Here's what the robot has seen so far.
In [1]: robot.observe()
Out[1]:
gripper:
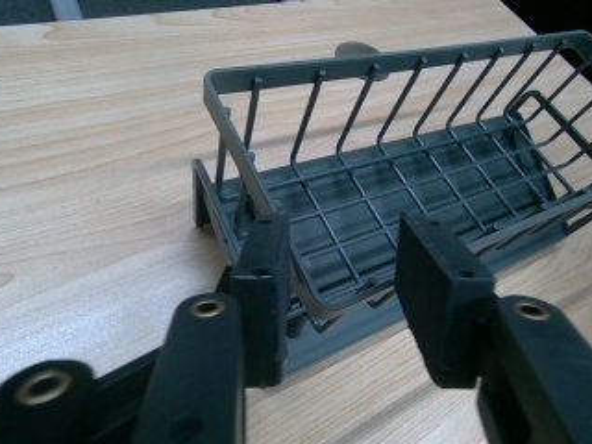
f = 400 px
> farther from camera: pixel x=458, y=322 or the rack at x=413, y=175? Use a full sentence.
Of the two, pixel x=458, y=322 and the rack at x=413, y=175, the farther is the rack at x=413, y=175.
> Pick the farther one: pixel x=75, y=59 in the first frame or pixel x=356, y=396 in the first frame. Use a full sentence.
Of the pair pixel x=75, y=59 in the first frame and pixel x=356, y=396 in the first frame, the one farther out is pixel x=75, y=59 in the first frame.
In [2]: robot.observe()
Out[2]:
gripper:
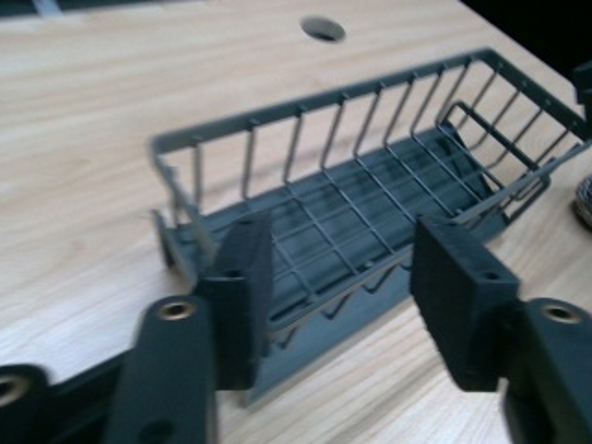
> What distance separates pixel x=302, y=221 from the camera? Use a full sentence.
Along the camera's viewing axis, pixel x=302, y=221 is 24.3 cm out.
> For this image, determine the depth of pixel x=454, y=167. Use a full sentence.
Pixel x=454, y=167 sits 29.4 cm from the camera.
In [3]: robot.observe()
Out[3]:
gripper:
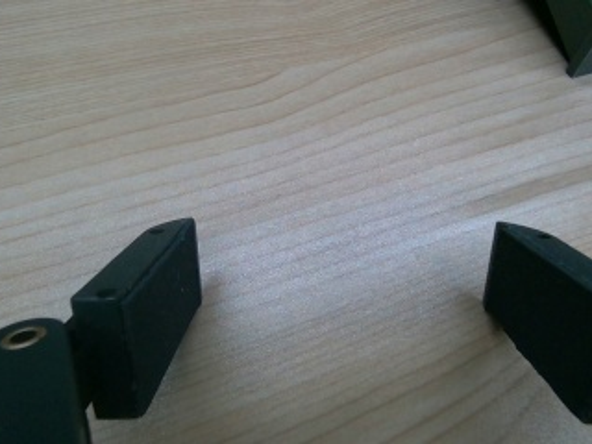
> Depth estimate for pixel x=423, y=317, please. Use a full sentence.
Pixel x=423, y=317 lies at roughly 10.9 cm from the camera.
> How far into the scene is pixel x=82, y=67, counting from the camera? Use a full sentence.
The distance from the camera to pixel x=82, y=67 is 15.5 cm.
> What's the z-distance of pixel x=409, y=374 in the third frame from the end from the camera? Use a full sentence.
Relative to the camera, pixel x=409, y=374 in the third frame from the end sits at a depth of 20.7 cm.
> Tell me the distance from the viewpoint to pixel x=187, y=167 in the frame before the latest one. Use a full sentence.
From where the picture was taken, pixel x=187, y=167 in the frame before the latest one is about 28.8 cm away.
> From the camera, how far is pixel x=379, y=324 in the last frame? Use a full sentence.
The distance between the lens and pixel x=379, y=324 in the last frame is 10.8 cm.
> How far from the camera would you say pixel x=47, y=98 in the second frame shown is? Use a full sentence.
The range from the camera to pixel x=47, y=98 in the second frame shown is 30.1 cm.
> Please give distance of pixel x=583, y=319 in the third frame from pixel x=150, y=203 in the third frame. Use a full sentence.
The 3D distance between pixel x=583, y=319 in the third frame and pixel x=150, y=203 in the third frame comes to 11.4 cm.
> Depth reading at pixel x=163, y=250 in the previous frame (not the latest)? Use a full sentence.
The image puts pixel x=163, y=250 in the previous frame (not the latest) at a depth of 23.5 cm.
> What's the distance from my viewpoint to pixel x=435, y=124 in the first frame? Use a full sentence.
Pixel x=435, y=124 in the first frame is at a depth of 31.7 cm.
